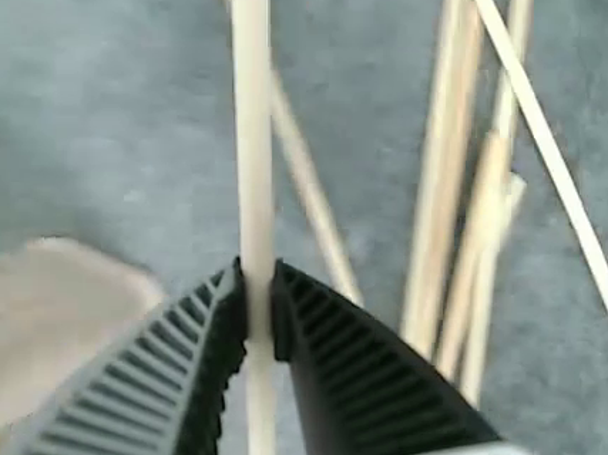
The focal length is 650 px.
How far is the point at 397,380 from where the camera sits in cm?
9.7

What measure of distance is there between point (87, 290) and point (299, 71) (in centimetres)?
10.8

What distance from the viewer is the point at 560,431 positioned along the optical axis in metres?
0.242

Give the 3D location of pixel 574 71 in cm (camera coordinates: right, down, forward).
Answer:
(9.0, -5.2, 21.3)

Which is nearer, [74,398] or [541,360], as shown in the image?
[74,398]

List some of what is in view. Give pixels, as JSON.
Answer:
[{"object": "single wooden chopstick", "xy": [251, 56]}]

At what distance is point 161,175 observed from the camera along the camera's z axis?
9.45 inches

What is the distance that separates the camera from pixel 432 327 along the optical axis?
0.240 metres

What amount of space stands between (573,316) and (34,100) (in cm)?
21.2

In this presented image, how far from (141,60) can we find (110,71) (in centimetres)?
1.3

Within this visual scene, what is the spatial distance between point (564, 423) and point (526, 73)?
0.126m

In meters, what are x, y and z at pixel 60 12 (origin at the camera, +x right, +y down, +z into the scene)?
(-0.089, -0.079, 0.230)

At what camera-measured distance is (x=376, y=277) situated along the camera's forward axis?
23.8cm

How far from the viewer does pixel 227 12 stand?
222 mm

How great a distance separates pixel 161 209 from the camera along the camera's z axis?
0.243 metres

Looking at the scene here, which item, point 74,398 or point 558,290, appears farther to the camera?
point 558,290

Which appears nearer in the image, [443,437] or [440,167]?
[443,437]

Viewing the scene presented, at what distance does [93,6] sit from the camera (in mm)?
227
